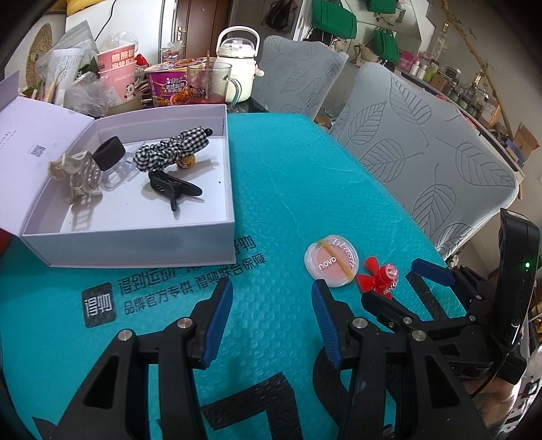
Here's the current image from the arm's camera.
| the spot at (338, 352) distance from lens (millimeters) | 65 |
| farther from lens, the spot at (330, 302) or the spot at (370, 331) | spot at (330, 302) |
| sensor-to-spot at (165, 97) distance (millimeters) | 333 |
